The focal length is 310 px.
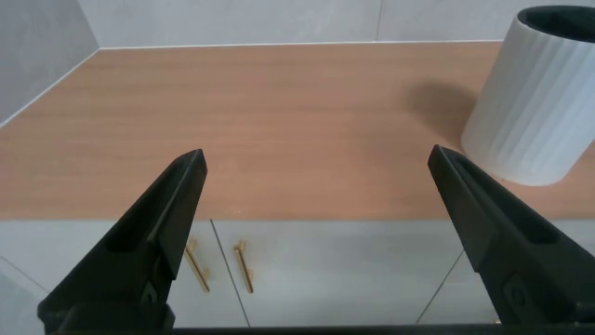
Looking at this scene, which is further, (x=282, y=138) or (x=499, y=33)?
(x=499, y=33)

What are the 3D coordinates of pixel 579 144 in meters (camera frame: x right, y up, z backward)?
(0.338, 0.031, -0.354)

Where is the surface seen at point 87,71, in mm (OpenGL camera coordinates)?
(-519, 245, -732)

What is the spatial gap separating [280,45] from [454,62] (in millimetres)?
444

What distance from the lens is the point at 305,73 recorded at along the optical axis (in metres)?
0.683

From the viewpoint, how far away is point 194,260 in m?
0.473

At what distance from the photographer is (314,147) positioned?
1.607 feet

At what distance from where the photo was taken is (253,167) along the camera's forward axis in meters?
0.460

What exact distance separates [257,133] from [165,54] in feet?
1.526

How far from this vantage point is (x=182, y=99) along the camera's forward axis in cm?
61.7

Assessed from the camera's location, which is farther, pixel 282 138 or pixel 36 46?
pixel 36 46

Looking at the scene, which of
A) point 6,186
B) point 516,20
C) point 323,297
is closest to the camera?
point 516,20

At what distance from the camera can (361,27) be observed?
79.0cm

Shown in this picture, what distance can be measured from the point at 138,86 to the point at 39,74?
0.224 m

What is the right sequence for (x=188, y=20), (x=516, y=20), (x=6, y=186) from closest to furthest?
1. (x=516, y=20)
2. (x=6, y=186)
3. (x=188, y=20)

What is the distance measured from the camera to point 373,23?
30.86 inches

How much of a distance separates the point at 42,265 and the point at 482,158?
0.725m

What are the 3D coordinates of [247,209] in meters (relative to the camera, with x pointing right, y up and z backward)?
(-0.066, -0.052, -0.399)

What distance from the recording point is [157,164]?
0.470 metres

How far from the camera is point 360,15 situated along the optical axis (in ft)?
2.525

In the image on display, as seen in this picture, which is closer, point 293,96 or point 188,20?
point 293,96

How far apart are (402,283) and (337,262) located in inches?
6.18

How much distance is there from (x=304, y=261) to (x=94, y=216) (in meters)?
0.308
